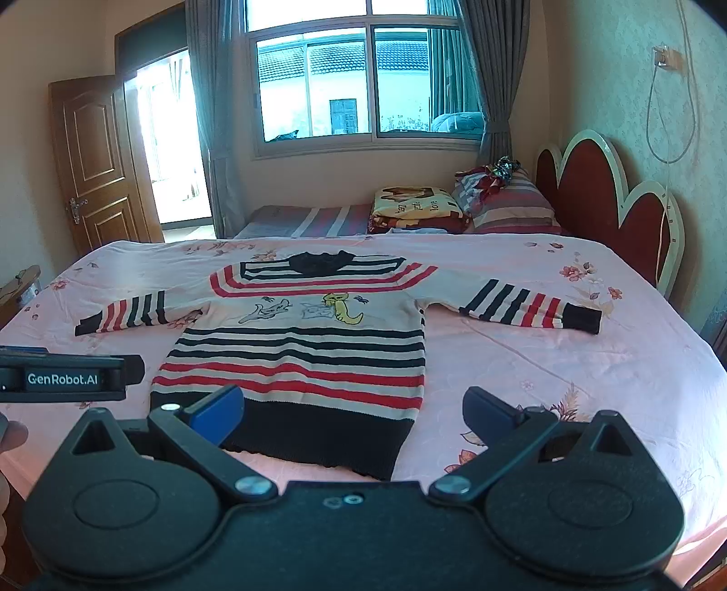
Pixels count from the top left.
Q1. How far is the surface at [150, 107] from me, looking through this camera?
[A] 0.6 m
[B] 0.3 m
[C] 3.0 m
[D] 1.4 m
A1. [C] 3.0 m

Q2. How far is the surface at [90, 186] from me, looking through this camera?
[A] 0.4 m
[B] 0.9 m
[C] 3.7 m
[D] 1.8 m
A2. [D] 1.8 m

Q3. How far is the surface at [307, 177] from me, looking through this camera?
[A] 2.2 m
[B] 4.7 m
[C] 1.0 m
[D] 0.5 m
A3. [A] 2.2 m

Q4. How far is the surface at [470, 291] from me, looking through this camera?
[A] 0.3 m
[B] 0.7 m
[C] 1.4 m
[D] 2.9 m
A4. [B] 0.7 m

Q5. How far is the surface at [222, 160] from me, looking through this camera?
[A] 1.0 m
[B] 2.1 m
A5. [B] 2.1 m

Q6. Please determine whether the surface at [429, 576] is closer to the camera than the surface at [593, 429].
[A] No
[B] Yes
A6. [B] Yes

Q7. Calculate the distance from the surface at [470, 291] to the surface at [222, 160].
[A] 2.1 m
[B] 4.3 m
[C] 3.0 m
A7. [A] 2.1 m

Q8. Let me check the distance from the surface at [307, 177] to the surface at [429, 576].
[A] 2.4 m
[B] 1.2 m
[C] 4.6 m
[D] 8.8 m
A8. [A] 2.4 m

